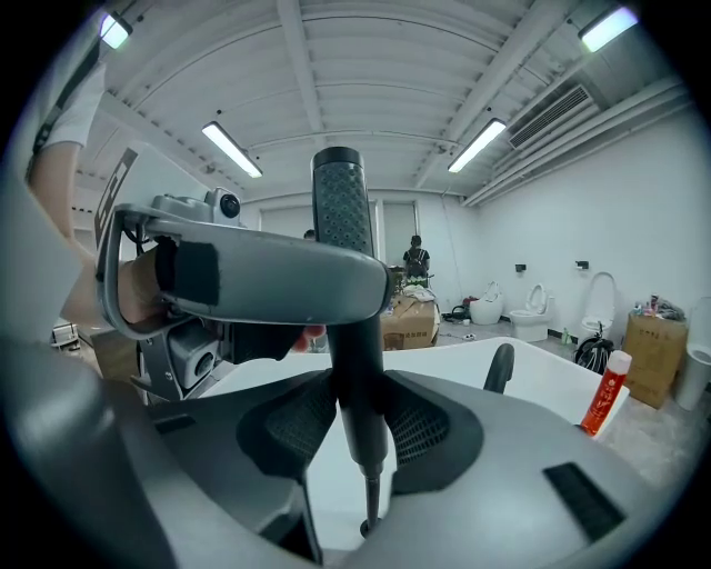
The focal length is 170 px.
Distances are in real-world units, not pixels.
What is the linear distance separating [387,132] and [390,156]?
0.934m

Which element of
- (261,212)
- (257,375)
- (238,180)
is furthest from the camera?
(261,212)

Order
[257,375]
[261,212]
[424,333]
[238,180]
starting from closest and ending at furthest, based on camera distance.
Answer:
[257,375], [424,333], [238,180], [261,212]

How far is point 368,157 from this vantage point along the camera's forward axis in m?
2.826

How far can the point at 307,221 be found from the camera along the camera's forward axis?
417.0cm

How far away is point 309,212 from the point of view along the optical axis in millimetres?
4149

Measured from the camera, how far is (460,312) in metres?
3.686

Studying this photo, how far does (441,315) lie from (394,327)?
2277 mm

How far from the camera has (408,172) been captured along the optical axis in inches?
131.05

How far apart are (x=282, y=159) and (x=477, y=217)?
4.856 meters

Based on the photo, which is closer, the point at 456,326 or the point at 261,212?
the point at 456,326

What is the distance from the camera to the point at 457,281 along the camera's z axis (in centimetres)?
387.3

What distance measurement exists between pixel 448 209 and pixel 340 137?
3.142m

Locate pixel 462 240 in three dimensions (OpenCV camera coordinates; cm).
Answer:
(280.8, -107.7, 383.0)

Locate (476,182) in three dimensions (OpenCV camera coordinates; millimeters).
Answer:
(3071, -2499, 3307)

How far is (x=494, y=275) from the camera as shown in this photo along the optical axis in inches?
133.06

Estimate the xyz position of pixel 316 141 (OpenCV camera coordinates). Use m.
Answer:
(-0.579, -2.184, 2.135)

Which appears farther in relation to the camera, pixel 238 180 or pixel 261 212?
pixel 261 212

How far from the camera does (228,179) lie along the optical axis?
294.7 cm

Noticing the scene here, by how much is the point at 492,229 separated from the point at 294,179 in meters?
4.887

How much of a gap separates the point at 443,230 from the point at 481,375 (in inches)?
152.98

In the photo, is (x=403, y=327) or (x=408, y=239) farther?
(x=408, y=239)

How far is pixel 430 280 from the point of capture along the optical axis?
3.937 meters
